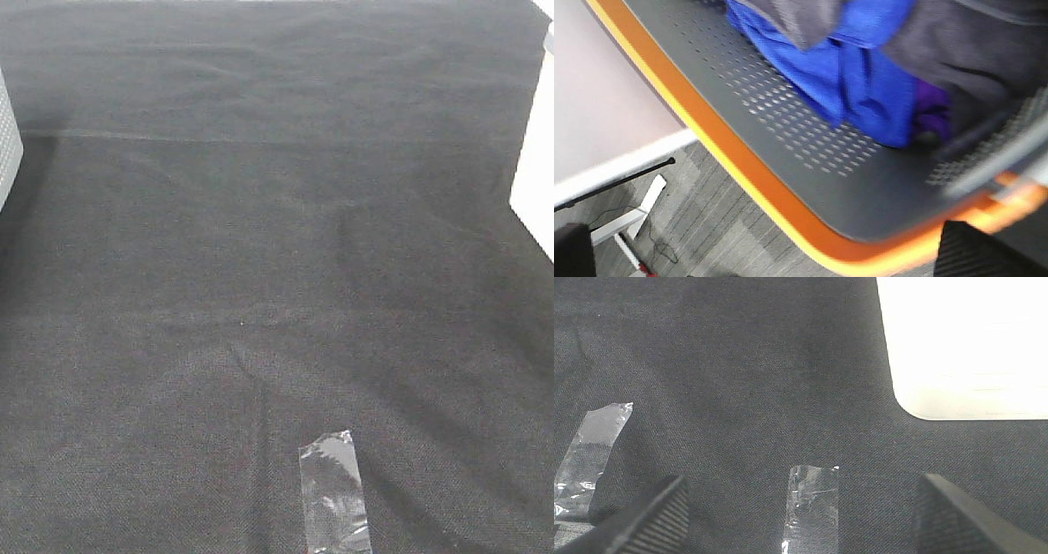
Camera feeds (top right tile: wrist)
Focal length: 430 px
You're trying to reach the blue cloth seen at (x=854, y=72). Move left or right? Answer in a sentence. The lateral correction needed for the blue cloth seen at (x=854, y=72) is to the right.
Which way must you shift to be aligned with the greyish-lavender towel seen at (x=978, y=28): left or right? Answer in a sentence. To center on the greyish-lavender towel seen at (x=978, y=28), the arm must translate right.
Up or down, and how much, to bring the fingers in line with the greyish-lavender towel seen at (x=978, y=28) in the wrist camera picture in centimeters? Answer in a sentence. The gripper-frame vertical offset from the gripper line to the greyish-lavender towel seen at (x=978, y=28) comes out to 3.7 cm up.
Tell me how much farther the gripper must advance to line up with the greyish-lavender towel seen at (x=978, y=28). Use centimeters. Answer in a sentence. The forward offset of the greyish-lavender towel seen at (x=978, y=28) from the gripper's fingertips along the tool axis is 20.6 cm.
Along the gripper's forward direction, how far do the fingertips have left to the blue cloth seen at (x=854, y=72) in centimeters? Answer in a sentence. Measured along the approach axis, the fingertips are short of the blue cloth seen at (x=854, y=72) by 26.8 cm.
